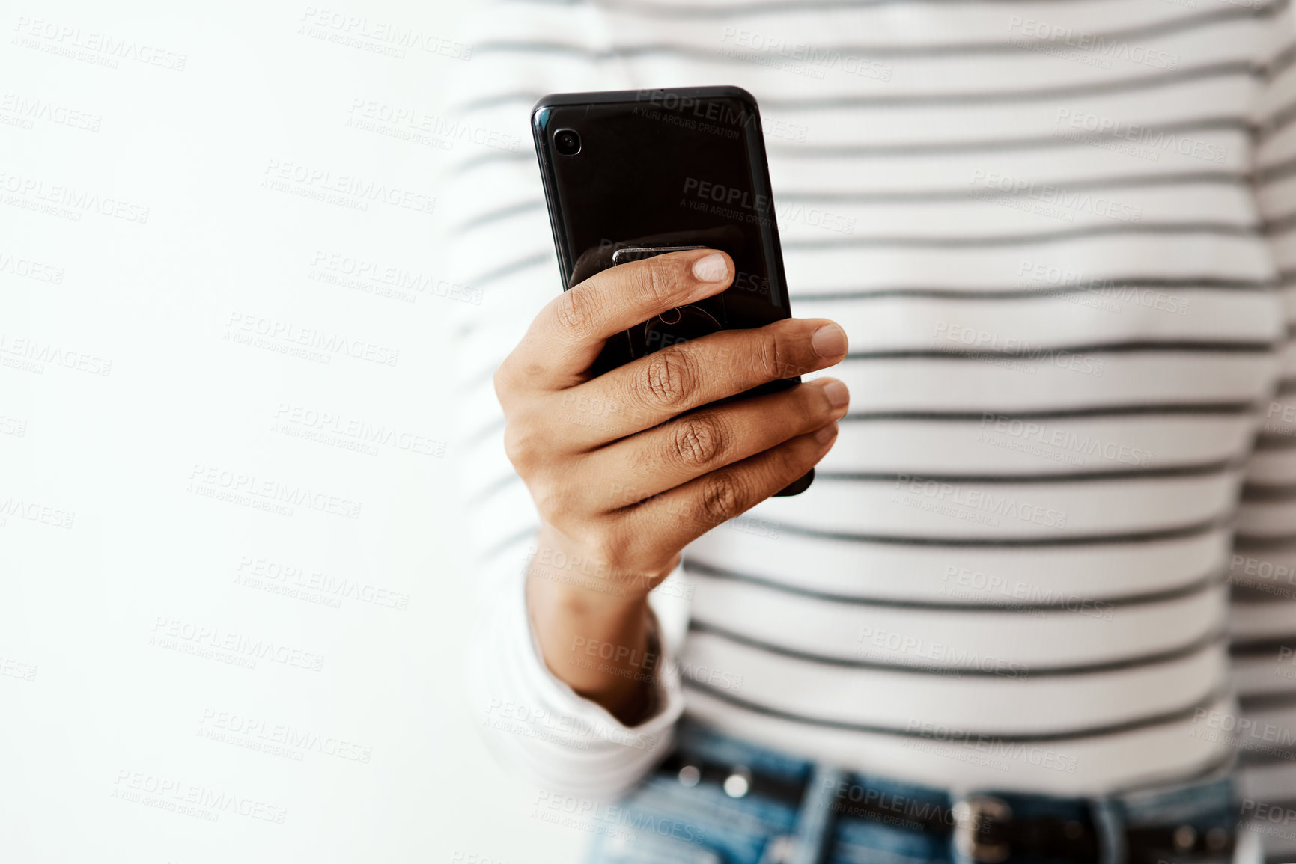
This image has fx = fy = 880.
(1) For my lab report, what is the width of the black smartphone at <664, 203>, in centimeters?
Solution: 7.7
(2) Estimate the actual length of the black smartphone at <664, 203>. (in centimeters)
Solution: 14.2
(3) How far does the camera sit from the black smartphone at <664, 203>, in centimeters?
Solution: 28.3
